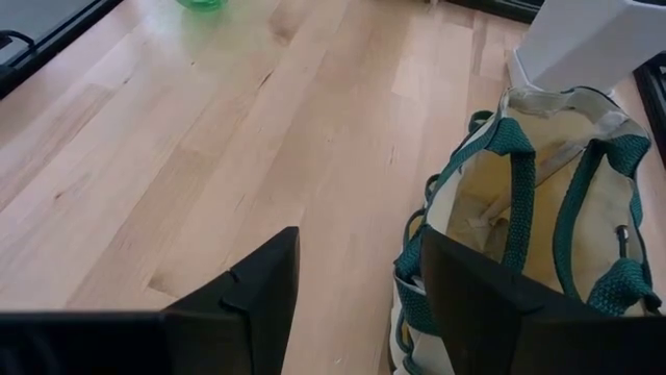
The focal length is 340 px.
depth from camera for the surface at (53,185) Close to 11.5 in.
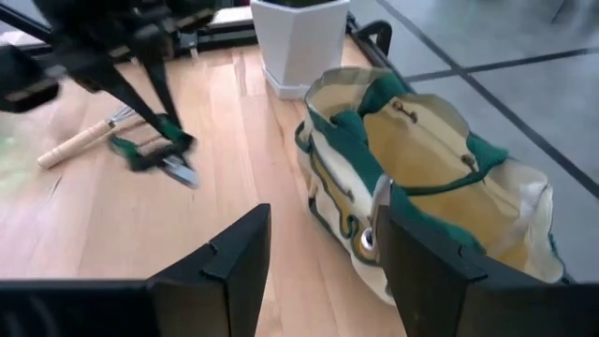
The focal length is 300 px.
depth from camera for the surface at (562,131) Close to 66.1 in.
